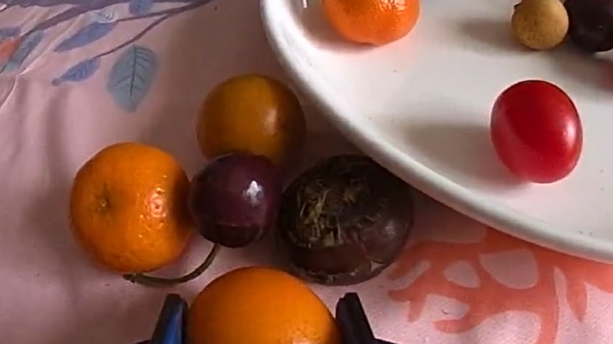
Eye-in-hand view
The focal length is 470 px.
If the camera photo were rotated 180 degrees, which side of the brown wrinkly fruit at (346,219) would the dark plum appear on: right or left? right
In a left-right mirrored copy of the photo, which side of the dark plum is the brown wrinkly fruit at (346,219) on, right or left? left
